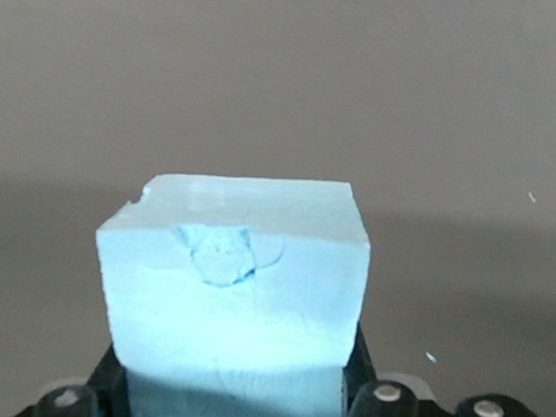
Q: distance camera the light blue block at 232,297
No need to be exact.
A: 12 centimeters.
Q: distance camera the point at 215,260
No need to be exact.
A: 12 centimeters.
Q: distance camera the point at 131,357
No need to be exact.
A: 13 centimeters.
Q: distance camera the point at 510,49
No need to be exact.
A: 39 centimeters.
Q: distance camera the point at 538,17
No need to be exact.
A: 38 centimeters.
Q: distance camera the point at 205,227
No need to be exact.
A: 12 centimeters.
